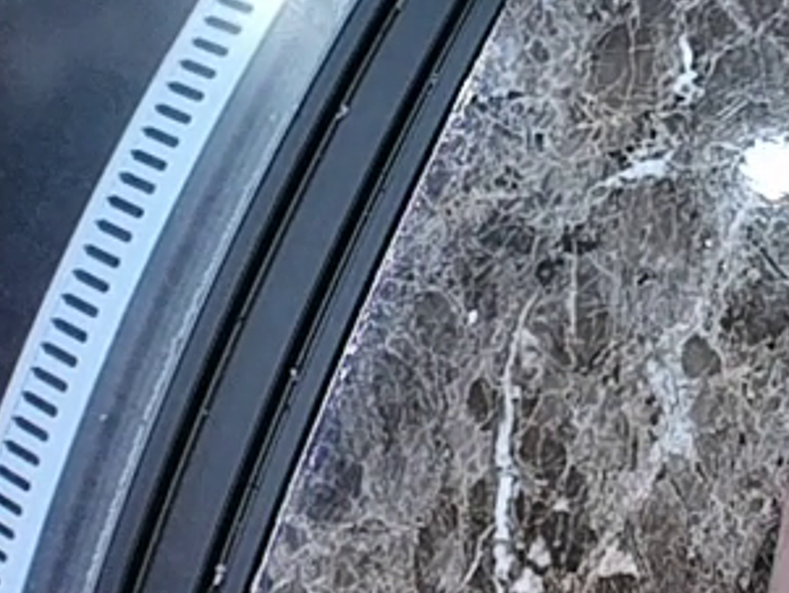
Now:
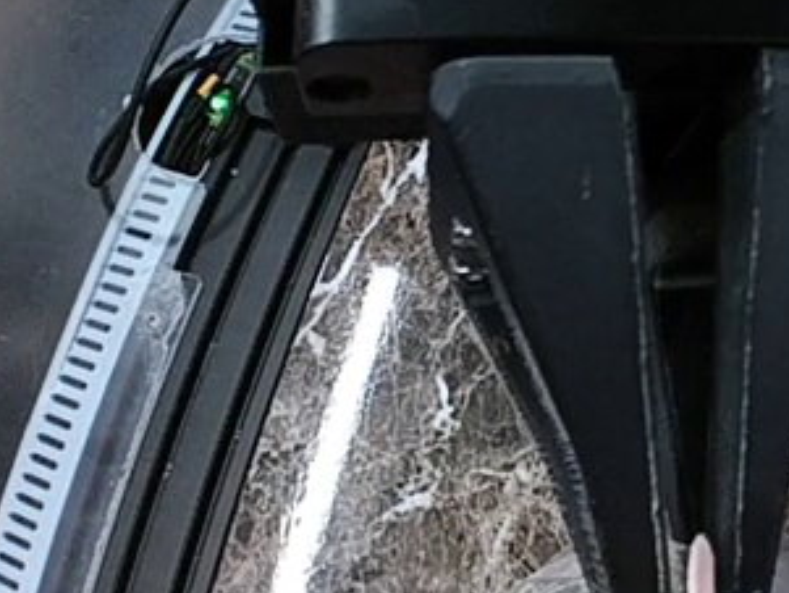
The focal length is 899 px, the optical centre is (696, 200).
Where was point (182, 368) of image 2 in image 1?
[372, 3]
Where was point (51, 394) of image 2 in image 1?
[205, 16]
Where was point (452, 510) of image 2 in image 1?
[688, 183]
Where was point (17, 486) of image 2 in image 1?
[146, 118]
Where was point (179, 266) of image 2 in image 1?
out of view
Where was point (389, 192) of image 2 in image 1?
out of view
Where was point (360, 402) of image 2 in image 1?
[590, 53]
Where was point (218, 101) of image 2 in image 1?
out of view
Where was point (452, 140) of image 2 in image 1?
moved
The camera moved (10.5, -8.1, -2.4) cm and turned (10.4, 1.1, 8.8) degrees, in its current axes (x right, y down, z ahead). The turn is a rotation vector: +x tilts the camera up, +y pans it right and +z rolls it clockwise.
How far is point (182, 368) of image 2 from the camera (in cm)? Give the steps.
In image 1: (372, 3)
Lens distortion: too large to triangulate
Depth ≈ 39.0 cm
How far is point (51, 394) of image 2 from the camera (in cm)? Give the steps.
In image 1: (205, 16)
Lens distortion: too large to triangulate
Depth ≈ 36.8 cm
